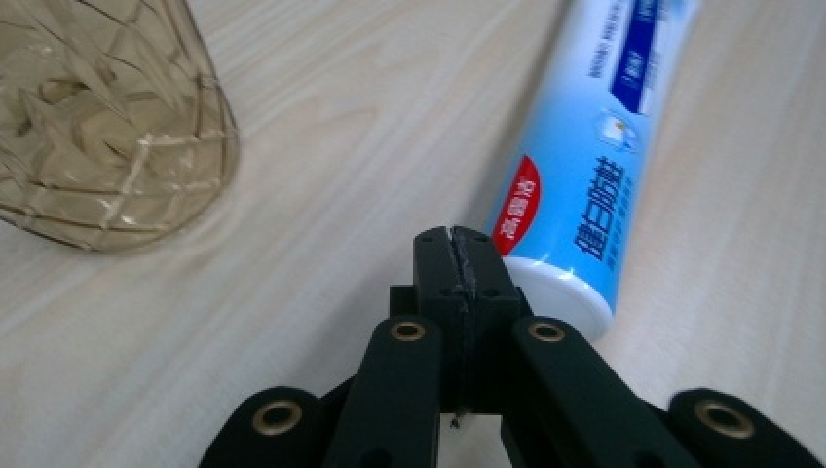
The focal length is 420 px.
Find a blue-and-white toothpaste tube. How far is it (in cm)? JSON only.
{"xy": [560, 219], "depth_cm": 11.5}
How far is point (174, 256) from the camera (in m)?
0.132
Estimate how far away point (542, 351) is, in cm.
6.5
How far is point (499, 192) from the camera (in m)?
0.134
